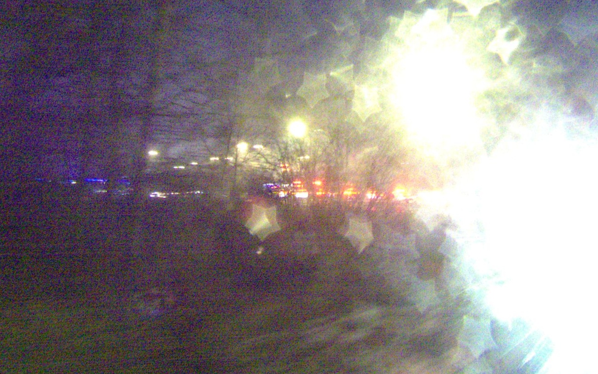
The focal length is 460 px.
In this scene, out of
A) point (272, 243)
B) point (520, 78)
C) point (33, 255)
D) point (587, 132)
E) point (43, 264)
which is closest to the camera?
point (33, 255)

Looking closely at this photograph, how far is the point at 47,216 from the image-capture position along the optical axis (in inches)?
216

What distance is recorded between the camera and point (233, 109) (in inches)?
324

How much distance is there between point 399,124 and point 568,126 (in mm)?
50237

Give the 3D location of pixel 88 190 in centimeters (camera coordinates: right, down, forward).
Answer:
(-238, 4, 523)

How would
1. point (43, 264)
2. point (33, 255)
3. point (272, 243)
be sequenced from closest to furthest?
point (33, 255), point (43, 264), point (272, 243)

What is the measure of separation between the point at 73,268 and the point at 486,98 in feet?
34.4

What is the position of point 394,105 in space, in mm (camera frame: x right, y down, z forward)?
(2543, -2074, 12124)

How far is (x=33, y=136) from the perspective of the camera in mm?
5633

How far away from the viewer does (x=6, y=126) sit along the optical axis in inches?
206

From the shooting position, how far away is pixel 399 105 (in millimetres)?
12258

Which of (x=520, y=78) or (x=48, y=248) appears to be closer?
(x=48, y=248)

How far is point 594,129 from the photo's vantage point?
51901 mm

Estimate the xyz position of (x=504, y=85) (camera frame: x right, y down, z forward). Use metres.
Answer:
(3.37, -1.59, 7.46)

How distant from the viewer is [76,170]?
4943 mm

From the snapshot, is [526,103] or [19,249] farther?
[526,103]

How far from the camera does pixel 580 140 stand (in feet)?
168

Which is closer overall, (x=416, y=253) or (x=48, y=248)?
(x=48, y=248)

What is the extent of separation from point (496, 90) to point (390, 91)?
4293 millimetres

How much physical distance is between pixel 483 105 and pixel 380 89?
4.96m

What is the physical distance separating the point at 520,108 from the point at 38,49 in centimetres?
685

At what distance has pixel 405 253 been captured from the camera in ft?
21.4

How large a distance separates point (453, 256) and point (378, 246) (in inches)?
62.1
